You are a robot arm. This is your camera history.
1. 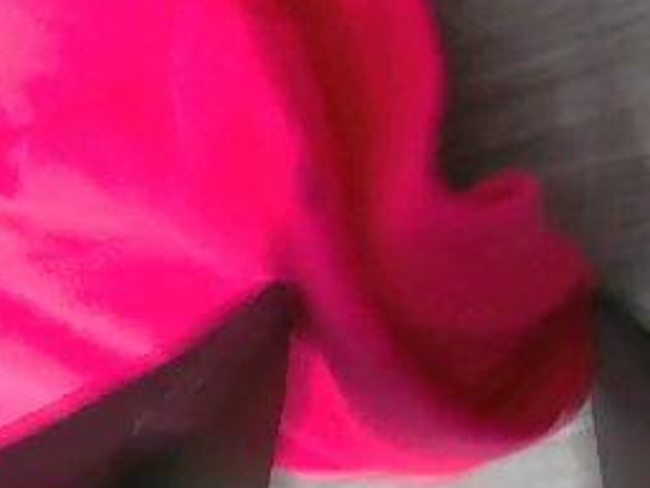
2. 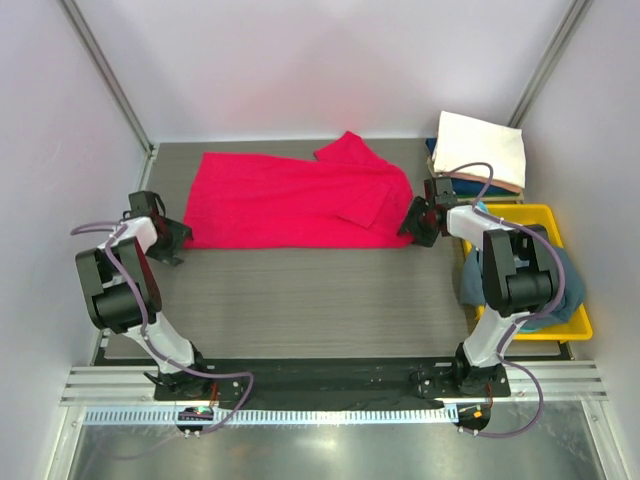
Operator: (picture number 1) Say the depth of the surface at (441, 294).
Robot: 138 millimeters.
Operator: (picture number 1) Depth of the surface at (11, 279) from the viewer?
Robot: 180 millimeters.
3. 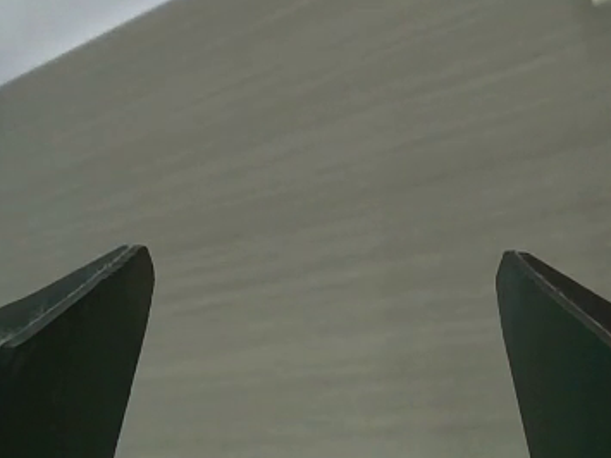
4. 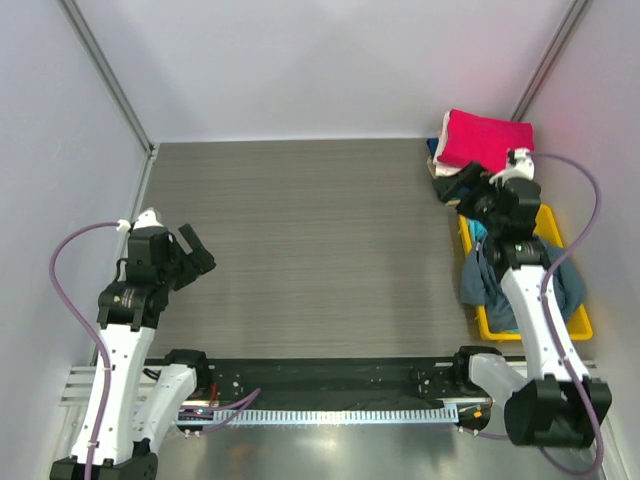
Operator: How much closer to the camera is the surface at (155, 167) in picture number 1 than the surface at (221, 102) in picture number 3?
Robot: 445 millimeters.
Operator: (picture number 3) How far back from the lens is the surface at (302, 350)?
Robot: 471 millimeters.
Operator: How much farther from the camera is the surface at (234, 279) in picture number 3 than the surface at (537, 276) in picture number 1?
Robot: 386 millimeters.
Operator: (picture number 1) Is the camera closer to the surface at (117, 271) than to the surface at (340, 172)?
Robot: No.
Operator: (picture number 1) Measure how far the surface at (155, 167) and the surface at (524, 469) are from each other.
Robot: 82 millimeters.
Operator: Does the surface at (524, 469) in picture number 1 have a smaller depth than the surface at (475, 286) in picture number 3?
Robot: Yes.
